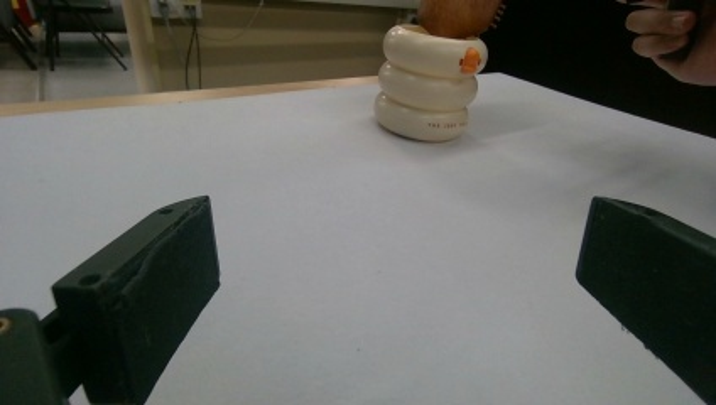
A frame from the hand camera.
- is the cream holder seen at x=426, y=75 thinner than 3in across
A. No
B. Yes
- A
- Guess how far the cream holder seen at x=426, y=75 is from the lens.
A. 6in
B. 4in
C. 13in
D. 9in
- C
